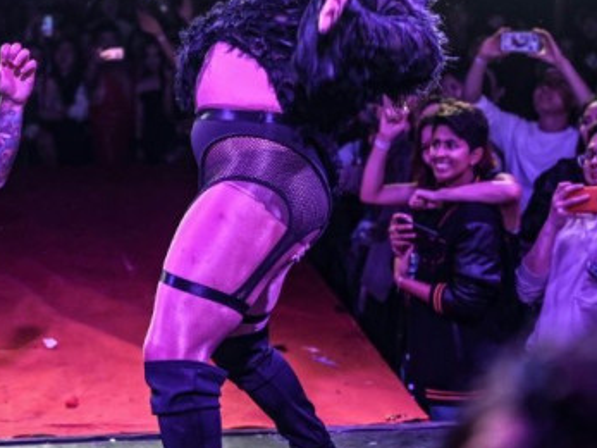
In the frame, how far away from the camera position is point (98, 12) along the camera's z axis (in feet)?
39.1

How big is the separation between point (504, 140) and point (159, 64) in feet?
17.6

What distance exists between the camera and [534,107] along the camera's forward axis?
6.37 meters

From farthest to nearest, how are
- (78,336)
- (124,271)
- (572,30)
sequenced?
(572,30)
(124,271)
(78,336)

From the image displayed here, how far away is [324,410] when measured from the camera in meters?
4.57

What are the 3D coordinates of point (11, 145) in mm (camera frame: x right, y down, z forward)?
(-848, -230, 3184)

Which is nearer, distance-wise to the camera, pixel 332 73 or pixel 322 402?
pixel 332 73

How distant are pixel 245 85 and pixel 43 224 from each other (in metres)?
5.60

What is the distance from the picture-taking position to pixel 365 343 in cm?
560

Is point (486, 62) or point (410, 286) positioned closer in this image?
point (410, 286)

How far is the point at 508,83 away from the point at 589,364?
6.56 m

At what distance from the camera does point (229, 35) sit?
104 inches

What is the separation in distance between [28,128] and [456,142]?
721cm

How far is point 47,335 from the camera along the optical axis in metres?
5.42

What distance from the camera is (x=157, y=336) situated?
2503 mm

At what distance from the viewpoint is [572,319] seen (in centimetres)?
380

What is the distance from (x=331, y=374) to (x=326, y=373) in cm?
3

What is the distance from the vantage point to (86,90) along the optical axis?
34.7 ft

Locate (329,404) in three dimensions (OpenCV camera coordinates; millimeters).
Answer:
(125, 749, 4668)

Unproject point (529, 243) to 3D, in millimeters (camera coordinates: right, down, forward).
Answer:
(1046, 87, 5176)

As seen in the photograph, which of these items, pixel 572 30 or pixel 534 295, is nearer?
pixel 534 295

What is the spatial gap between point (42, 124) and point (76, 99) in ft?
1.43

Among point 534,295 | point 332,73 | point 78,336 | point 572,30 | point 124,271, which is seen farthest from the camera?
point 572,30
